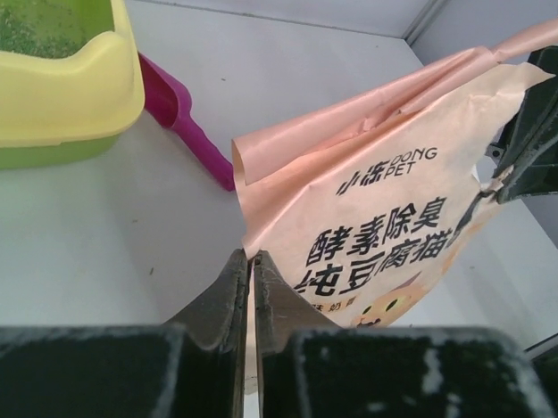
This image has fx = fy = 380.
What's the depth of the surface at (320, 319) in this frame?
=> In camera coordinates, the surface at (320, 319) has a depth of 8.4 cm.
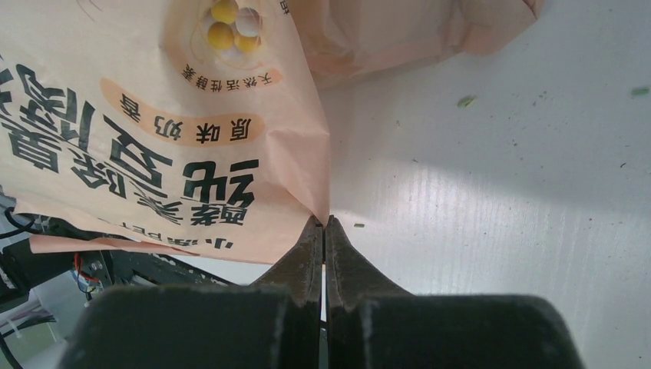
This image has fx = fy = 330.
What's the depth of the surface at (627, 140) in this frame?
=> In camera coordinates, the surface at (627, 140) has a depth of 12.8 cm.
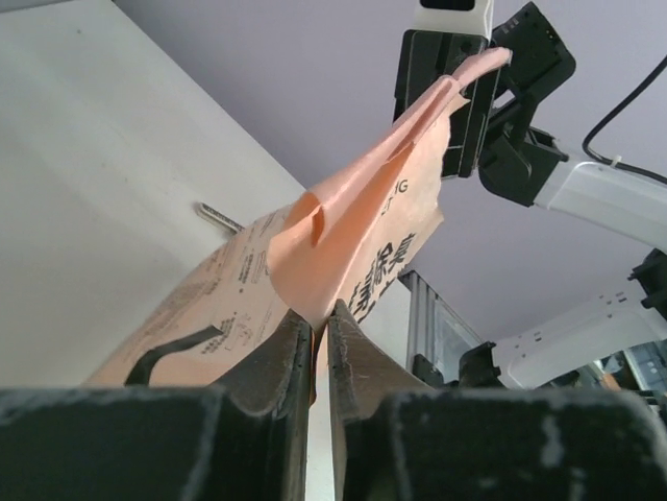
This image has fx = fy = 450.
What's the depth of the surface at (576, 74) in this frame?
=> In camera coordinates, the surface at (576, 74) has a depth of 64.9 cm.
